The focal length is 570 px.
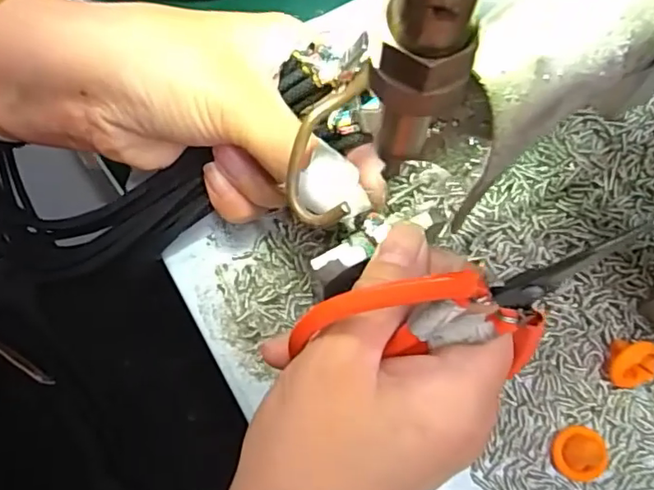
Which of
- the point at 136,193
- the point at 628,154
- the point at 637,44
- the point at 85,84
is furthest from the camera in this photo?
the point at 628,154

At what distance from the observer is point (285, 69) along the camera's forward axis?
196 millimetres

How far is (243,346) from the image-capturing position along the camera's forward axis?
22.6 cm

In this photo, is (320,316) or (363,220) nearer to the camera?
(320,316)

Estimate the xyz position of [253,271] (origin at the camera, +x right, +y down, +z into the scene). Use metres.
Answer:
(-0.031, 0.011, 0.235)

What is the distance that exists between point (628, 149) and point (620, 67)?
0.141m

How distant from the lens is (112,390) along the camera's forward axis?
40.4 cm

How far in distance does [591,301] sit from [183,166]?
0.170 meters

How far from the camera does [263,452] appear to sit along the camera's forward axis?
156mm

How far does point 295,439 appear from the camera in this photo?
0.154 metres

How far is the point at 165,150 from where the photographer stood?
8.05 inches

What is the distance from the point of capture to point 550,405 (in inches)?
8.68

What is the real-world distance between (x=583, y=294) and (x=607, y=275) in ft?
0.047

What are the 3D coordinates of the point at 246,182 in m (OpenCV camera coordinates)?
(-0.030, -0.023, 0.207)

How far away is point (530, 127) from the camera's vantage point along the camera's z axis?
13.5 cm

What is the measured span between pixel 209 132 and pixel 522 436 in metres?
0.161

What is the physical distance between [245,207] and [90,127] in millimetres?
60

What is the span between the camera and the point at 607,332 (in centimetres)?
22.8

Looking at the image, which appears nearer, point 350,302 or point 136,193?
point 350,302

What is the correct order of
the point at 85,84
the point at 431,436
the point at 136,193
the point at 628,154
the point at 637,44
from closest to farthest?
the point at 637,44
the point at 431,436
the point at 85,84
the point at 136,193
the point at 628,154

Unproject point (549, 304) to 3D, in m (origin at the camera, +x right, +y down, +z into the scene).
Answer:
(0.090, 0.024, 0.231)

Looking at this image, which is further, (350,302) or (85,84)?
(85,84)

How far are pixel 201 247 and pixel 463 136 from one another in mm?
122
